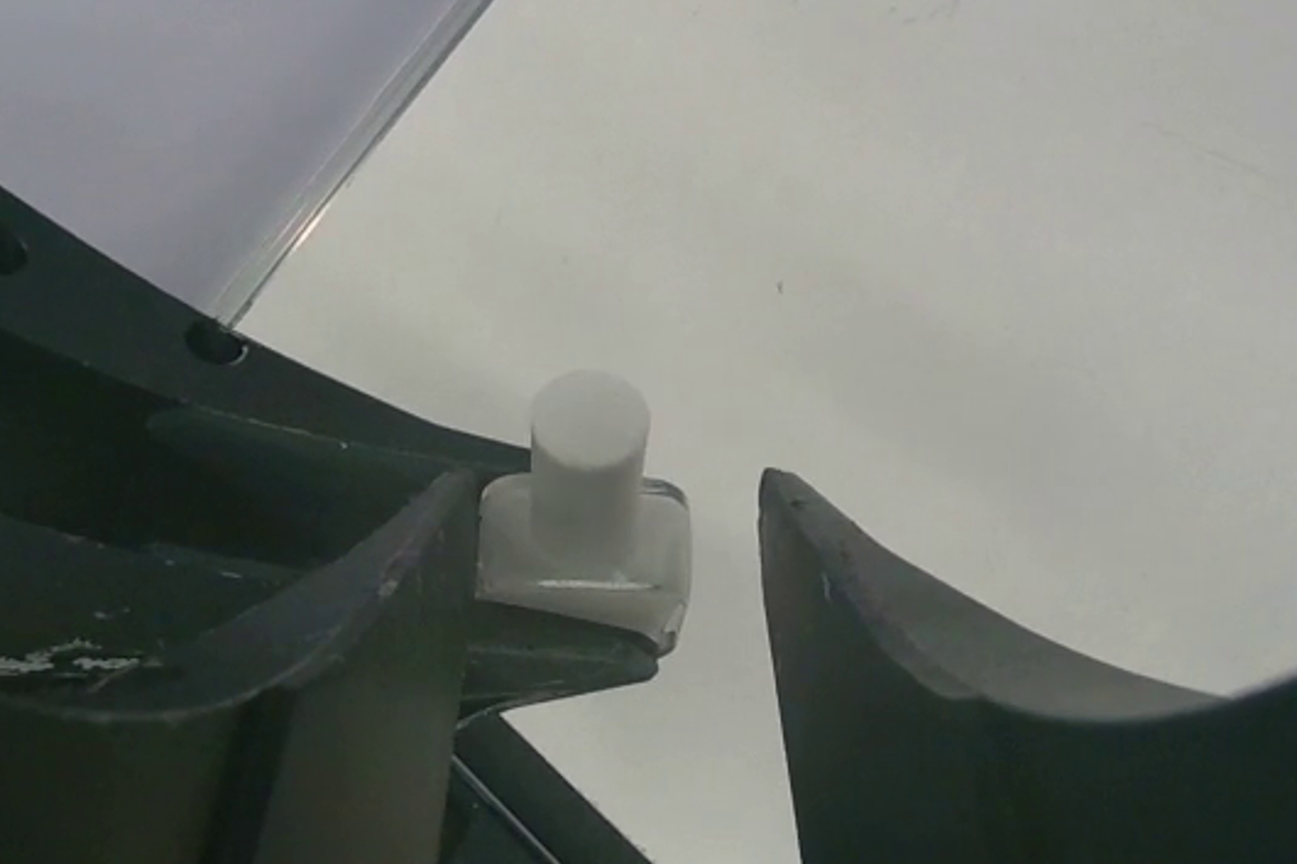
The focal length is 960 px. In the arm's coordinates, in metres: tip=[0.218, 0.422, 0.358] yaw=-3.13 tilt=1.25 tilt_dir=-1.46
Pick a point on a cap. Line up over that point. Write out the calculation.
Cap: pixel (588, 439)
Going straight down, the gripper lands at: (618, 494)
Offset right in the picture ≈ 0.004 m
Offset up in the picture ≈ 0.001 m
Picture right, in the arm's axes = (cos(yaw), sin(yaw)) = (cos(-3.13), sin(-3.13)) = (-1.000, -0.012)
Picture up, in the arm's axes = (-sin(yaw), cos(yaw)) = (0.012, -1.000)
Move = offset right · picture right + offset up · picture up = 0.004 · (-1.000, -0.012) + 0.001 · (0.012, -1.000) = (-0.004, -0.001) m
Target = tip + move = (0.218, 0.422) + (-0.004, -0.001) = (0.214, 0.421) m
Distance to move = √((-0.004)² + (-0.001)²) = 0.004 m
Lined up to begin with (within 0.02 m)? 0.004 < 0.02, so yes
